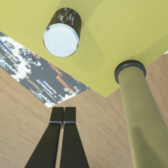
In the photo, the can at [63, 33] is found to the left of the gripper.
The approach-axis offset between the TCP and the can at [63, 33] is 0.207 metres.
